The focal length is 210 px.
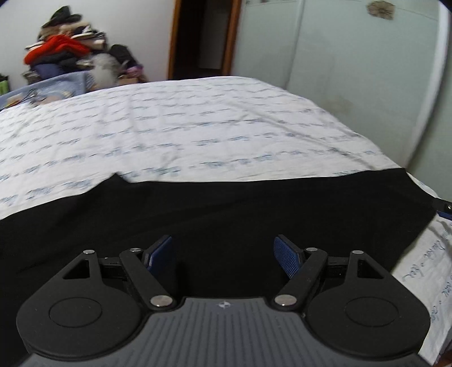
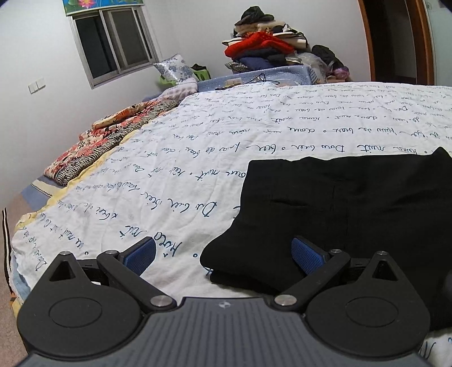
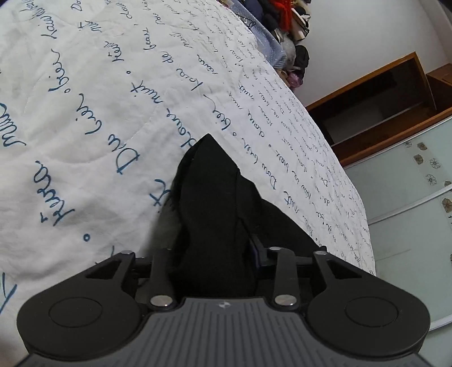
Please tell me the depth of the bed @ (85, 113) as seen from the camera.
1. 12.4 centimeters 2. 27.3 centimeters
1. 12.4 centimeters
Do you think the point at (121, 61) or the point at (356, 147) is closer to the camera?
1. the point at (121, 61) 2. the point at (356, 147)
1. the point at (121, 61)
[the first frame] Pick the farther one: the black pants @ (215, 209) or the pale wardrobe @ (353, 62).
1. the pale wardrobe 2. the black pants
1. the pale wardrobe
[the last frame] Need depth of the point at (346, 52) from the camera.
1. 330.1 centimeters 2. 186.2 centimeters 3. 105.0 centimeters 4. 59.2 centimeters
2. 186.2 centimeters
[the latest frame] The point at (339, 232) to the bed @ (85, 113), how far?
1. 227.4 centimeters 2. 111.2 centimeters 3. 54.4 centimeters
3. 54.4 centimeters
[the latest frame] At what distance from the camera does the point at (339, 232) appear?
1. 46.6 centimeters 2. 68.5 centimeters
1. 46.6 centimeters
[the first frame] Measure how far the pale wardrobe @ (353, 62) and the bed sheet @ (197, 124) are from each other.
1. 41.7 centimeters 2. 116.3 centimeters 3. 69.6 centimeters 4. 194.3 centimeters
3. 69.6 centimeters
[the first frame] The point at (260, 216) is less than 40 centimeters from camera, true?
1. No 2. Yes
2. Yes
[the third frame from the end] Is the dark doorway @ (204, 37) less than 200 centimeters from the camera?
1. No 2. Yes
1. No
